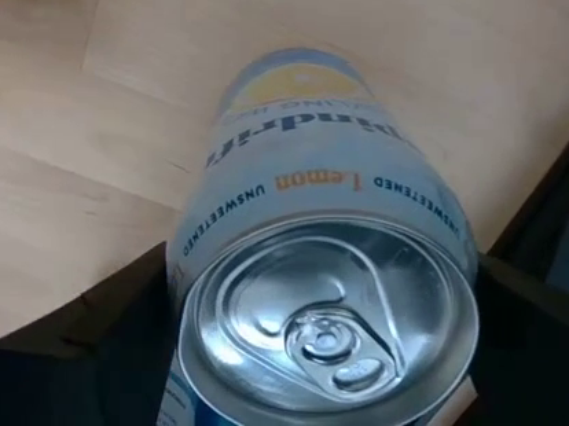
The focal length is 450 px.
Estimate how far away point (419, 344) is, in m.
0.083
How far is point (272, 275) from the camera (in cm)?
7.6
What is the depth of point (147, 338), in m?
0.079
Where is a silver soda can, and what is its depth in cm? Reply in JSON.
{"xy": [323, 263], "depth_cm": 7.5}
